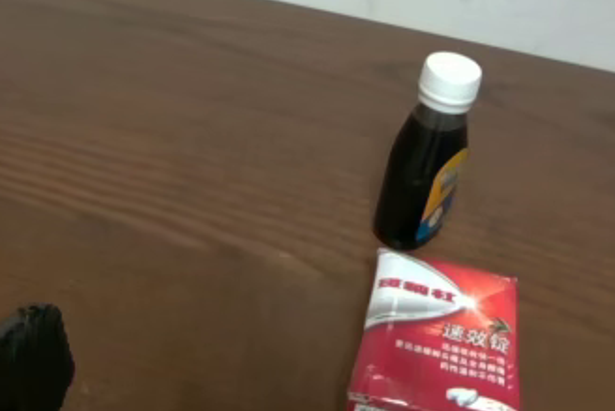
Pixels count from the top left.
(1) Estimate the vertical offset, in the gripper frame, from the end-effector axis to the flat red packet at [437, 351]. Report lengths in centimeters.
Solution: down: 12.6
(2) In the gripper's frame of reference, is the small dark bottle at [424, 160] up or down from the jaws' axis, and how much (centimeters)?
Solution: down: 9.0
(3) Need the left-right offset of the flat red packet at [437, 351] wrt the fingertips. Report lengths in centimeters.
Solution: right: 3.9
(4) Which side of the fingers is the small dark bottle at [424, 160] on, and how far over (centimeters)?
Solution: right: 4.2
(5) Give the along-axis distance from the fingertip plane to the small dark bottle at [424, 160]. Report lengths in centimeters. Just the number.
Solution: 20.8
